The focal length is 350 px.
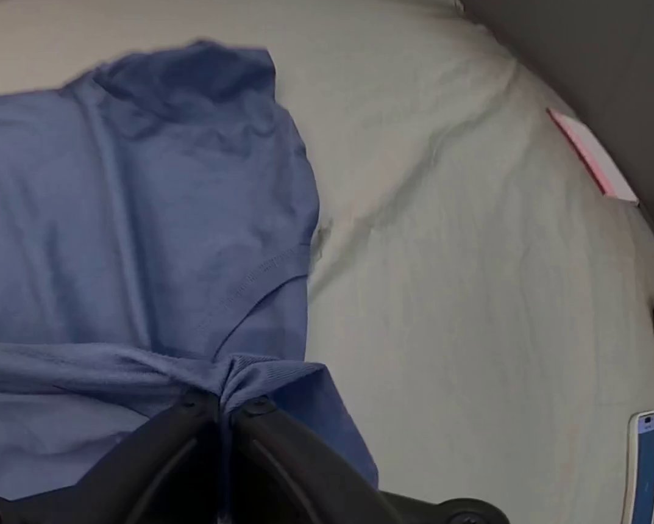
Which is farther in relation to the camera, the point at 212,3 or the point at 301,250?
the point at 212,3

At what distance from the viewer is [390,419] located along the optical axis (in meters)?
0.194

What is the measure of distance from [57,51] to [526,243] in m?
0.622

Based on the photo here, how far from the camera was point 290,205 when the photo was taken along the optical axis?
0.241m

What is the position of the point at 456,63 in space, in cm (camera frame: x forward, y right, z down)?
(53.3, 25.0, -33.5)

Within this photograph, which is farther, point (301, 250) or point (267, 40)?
point (267, 40)

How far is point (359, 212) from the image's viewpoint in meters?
0.270

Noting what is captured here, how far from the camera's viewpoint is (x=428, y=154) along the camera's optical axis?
33.9 cm

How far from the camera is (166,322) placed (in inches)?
7.24

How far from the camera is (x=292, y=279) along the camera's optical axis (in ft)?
0.708

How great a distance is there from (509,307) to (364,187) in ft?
0.510

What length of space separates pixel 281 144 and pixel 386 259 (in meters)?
0.126

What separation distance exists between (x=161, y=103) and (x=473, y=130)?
36.2cm

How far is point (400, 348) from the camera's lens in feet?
0.719

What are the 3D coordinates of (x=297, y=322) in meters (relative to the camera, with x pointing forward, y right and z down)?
(0.203, -0.017, 0.036)

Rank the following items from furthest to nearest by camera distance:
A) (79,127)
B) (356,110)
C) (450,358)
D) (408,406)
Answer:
(356,110) > (79,127) > (450,358) > (408,406)

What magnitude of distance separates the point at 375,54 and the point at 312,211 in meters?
0.359

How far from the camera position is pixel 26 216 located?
187 mm

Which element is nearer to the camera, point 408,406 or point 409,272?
point 408,406

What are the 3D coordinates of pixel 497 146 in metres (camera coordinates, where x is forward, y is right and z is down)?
(0.395, 0.221, -0.135)

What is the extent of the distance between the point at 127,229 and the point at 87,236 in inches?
1.20

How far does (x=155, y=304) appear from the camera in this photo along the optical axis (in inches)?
7.36

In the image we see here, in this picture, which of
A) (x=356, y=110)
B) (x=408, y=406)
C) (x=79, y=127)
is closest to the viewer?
(x=408, y=406)
